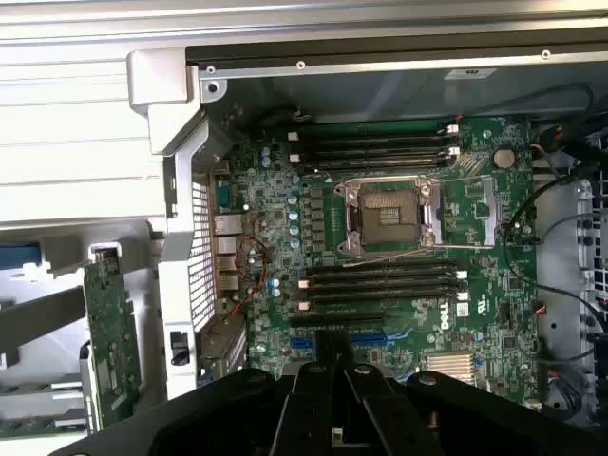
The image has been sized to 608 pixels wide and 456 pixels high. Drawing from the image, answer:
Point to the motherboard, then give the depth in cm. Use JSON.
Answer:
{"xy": [475, 313], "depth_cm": 36.1}

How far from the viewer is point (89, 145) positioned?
376 millimetres

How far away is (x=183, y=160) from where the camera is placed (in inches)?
8.78

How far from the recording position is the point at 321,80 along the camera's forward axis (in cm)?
25.1

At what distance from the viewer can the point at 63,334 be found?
371mm

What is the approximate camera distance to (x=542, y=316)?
14.25 inches

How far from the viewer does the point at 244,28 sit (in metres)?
0.35

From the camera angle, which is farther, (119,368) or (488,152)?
(488,152)

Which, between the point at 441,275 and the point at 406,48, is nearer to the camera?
the point at 406,48

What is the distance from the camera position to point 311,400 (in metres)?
0.09

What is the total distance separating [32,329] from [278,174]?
0.24 metres

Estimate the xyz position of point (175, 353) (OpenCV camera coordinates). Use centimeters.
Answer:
(-7.3, 6.9, 21.1)

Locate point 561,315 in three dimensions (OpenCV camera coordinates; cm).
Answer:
(25.2, 8.2, 36.1)

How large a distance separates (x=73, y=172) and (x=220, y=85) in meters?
0.25

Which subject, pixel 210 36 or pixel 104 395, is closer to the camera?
pixel 104 395

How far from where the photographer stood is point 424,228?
0.36 metres

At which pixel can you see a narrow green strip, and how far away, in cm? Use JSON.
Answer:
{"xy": [109, 333], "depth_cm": 31.9}

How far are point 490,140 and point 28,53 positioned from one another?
1.528ft

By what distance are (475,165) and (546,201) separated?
78mm
